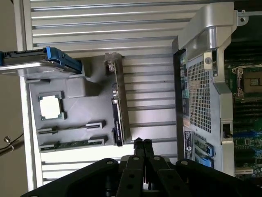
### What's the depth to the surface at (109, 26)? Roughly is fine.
Around 37 cm.

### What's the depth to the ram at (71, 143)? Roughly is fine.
Around 36 cm.

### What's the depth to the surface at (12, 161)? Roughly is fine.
Around 123 cm.

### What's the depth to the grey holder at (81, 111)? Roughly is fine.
Around 37 cm.

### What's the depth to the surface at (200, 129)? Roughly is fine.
Around 28 cm.

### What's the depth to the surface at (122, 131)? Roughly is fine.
Around 30 cm.

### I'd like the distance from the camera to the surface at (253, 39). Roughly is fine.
34 cm or so.

